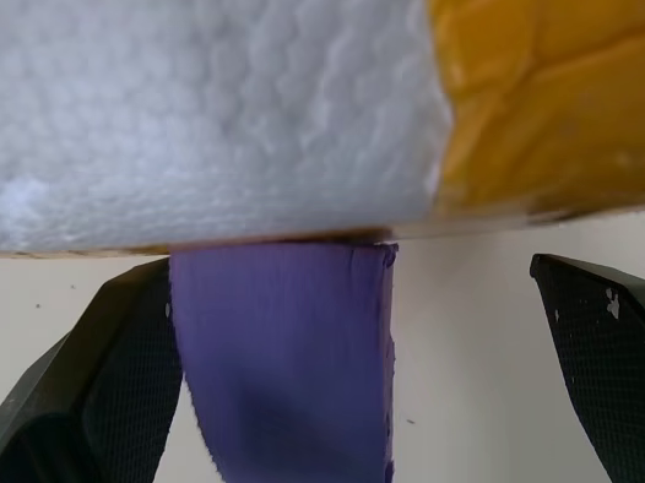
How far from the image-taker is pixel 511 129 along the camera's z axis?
0.045 m

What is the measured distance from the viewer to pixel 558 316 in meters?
0.094

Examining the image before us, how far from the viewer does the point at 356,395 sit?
0.069 meters

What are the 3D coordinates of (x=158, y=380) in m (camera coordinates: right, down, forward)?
(-0.027, 0.023, 0.080)

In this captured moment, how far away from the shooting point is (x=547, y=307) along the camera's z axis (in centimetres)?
9.9

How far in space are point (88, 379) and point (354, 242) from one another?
39mm

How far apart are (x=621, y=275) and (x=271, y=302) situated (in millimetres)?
60

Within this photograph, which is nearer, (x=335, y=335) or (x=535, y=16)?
(x=535, y=16)

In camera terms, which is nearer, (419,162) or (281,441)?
(419,162)

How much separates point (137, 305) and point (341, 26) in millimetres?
54

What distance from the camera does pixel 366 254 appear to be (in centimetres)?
6.4

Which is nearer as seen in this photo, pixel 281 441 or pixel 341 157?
pixel 341 157

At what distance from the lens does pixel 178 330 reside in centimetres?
7.1

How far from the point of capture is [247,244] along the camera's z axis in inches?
2.58

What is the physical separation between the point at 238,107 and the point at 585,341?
0.235 ft

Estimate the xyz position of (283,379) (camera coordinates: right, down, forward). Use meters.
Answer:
(-0.006, 0.020, 0.069)

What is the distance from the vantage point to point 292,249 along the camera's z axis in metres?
0.064

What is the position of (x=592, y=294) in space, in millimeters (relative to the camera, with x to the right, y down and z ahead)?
(46, 9, 82)

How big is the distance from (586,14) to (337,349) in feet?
0.159

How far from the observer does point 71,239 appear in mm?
65
